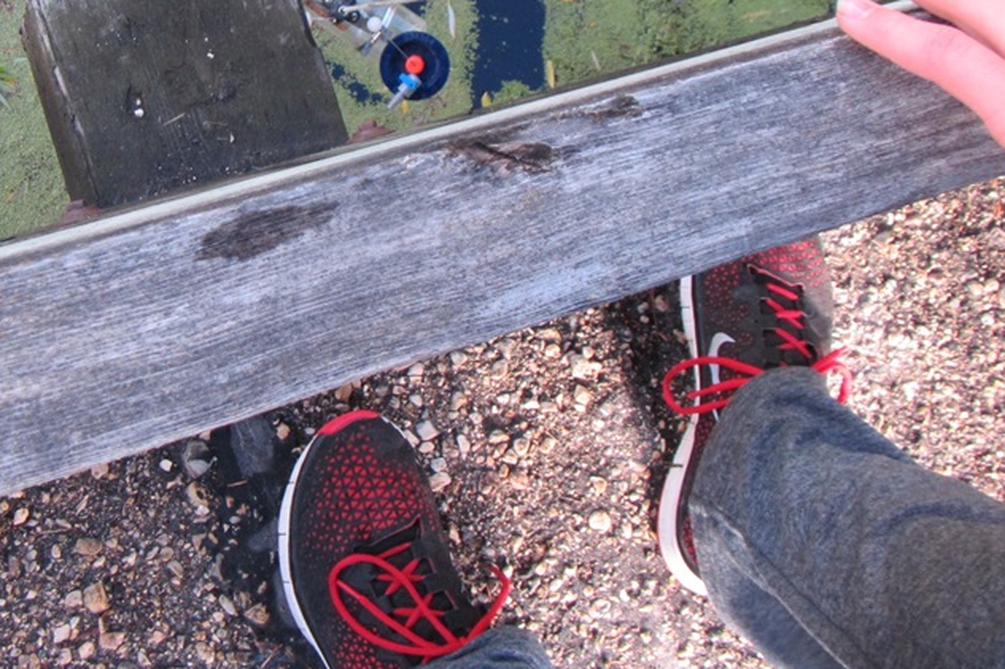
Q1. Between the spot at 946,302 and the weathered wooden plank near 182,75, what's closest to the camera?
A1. weathered wooden plank near 182,75

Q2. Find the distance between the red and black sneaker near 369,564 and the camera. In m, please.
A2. 0.777

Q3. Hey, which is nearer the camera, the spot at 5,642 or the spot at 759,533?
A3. spot at 759,533

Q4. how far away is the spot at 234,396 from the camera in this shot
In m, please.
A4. 0.552

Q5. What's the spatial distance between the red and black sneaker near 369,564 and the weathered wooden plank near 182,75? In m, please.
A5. 0.332

